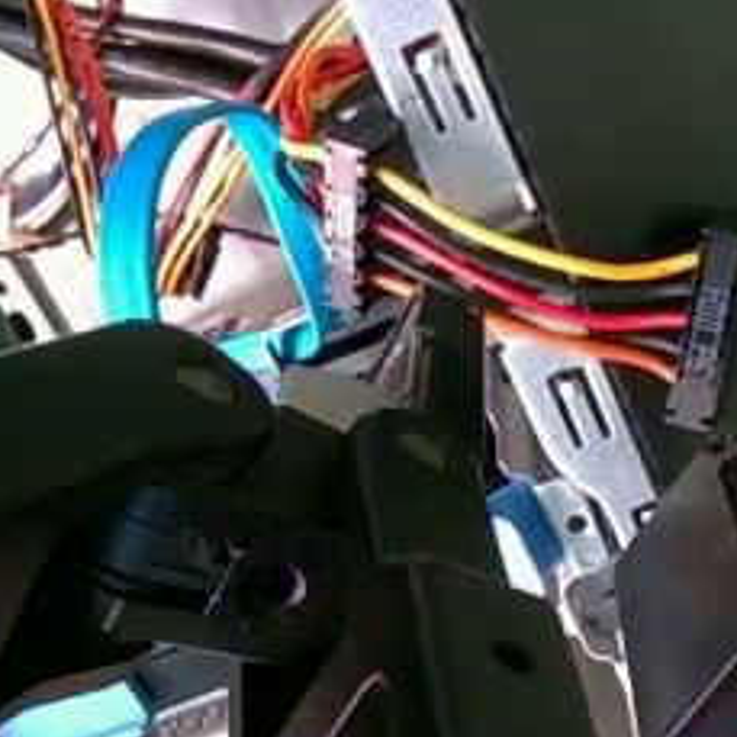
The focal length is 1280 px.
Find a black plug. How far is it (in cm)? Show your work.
Position in the image: (712, 313)
Edges: (688, 431), (732, 229)
Apparent size = √((732 - 688)² + (431 - 229)²) = 207 px
Actual size ≈ 2.5 cm
Distance from the camera = focal length · actual size / apparent size = 1280 · 2.5 / 207 = 15.5 cm
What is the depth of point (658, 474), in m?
0.182
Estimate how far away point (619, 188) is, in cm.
16.1
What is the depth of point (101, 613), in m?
0.107
